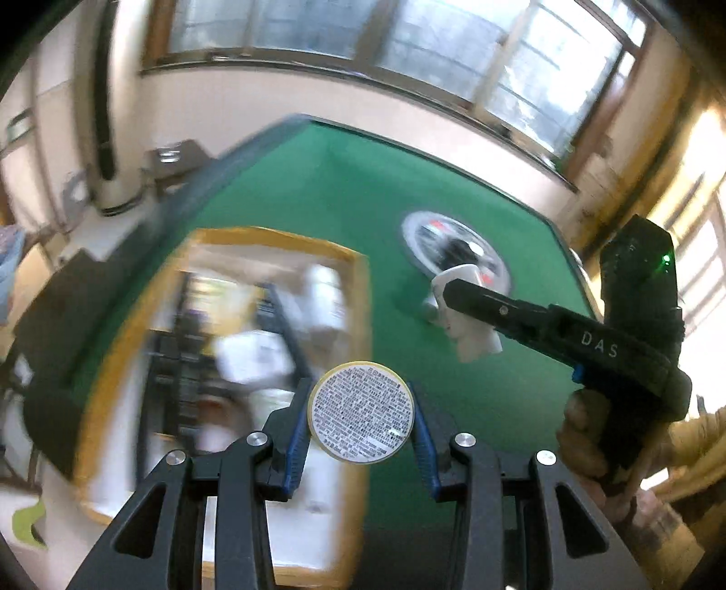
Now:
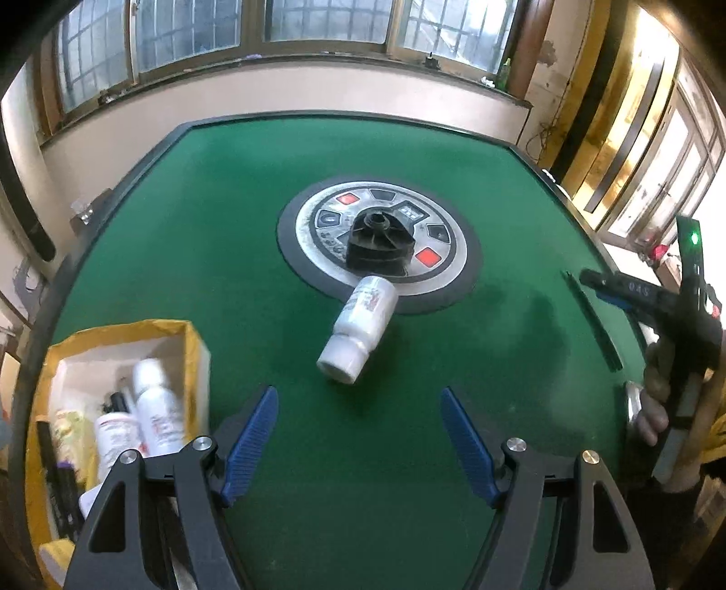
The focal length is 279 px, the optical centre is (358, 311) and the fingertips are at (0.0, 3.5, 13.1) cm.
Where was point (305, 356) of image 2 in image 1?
[413, 305]
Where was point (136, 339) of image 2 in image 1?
[306, 251]
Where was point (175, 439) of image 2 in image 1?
[345, 320]
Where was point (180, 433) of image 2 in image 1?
[348, 318]
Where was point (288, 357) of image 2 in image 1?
[403, 302]
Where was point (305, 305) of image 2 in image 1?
[415, 279]
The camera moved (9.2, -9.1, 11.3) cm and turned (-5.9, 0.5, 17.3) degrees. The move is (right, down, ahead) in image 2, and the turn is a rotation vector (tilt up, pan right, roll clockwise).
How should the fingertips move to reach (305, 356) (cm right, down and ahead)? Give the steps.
In image 1: (413, 305)
Lens distortion: small
Without the rotation = (413, 305) rotated by (5.9, -0.5, -17.3) degrees = (402, 261)
Parallax in x = 402 - 305 = 97 px
Pixels from centre = 402 - 358 = 44 px
Depth = (focal length * move right - pixels from centre * move ahead) / parallax = (279 * 9.2 - 44 * 11.3) / 97 = (2566.8 - 497.2) / 97 = 2069.6 / 97 = 21.3 cm
Right of the camera = (x - centre x) * depth / focal length = (305 - 358) * 21.3 / 279 = -4.0 cm
Down from the camera = (y - centre y) * depth / focal length = (356 - 311) * 21.3 / 279 = 3.4 cm
Offset = (right, down, depth) - fingertips = (-4.0, 3.4, 21.3) - (0.0, 3.5, 13.1) = (-4.0, -0.1, 8.2) cm
Would closing now pinch that exact spot? no
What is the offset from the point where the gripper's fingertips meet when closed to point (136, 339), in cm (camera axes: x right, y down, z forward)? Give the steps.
In image 1: (306, 251)
Lens distortion: too large to triangulate
Depth ~ 16.1 cm
Right of the camera ~ -16.8 cm
Down from the camera ~ 2.1 cm
Offset = (right, down, depth) - fingertips = (-16.8, 2.1, 16.1) - (0.0, 3.5, 13.1) = (-16.8, -1.4, 3.0) cm
Would closing now pinch that exact spot? no
